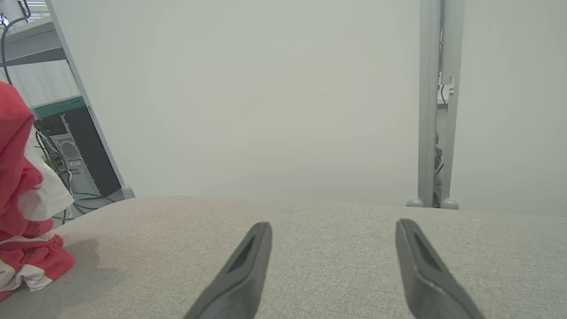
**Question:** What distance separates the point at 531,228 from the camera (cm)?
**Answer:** Roughly 29.5 centimeters.

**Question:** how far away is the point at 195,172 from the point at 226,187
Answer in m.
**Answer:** I'd say 0.100 meters.

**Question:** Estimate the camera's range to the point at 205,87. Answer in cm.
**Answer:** Its depth is about 79.7 centimeters.

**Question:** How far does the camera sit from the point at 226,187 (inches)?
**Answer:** 33.9 inches.

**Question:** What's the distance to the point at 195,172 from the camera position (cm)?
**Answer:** Close to 89.3 centimeters.

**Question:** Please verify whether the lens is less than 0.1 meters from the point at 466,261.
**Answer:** No

